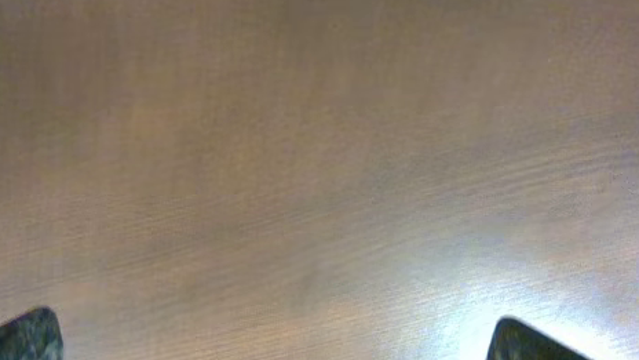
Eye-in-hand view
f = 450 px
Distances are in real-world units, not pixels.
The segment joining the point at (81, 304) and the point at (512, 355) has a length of 17.5 centimetres.
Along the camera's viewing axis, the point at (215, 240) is 20.2 centimetres out.
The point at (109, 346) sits 19.2 centimetres from the camera.
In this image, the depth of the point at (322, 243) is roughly 21.4 centimetres.
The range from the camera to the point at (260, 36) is 20.7 centimetres.
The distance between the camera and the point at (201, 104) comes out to 20.1 centimetres.
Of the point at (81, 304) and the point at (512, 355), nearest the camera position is the point at (512, 355).
